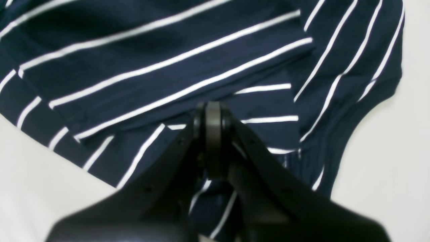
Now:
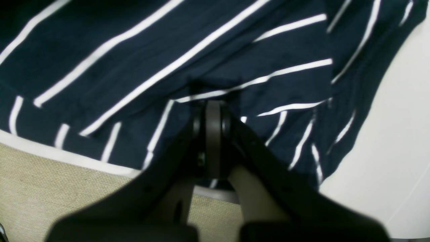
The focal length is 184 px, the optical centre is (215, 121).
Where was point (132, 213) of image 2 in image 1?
on the gripper
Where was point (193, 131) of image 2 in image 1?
on the gripper
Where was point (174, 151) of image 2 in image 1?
on the gripper
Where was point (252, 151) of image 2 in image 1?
on the gripper
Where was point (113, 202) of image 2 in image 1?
on the gripper
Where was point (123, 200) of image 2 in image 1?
on the gripper
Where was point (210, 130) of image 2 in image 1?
moved
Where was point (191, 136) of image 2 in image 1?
on the gripper
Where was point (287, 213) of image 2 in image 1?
on the gripper
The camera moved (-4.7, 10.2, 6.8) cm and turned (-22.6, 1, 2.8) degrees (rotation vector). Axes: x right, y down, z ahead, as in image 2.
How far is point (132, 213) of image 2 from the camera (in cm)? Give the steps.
Same point in image 1: it moves with the camera, so can't triangulate
Estimated depth: about 4.8 cm
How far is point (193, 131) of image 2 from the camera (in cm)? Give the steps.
Same point in image 1: it moves with the camera, so can't triangulate
Estimated depth: about 9.0 cm
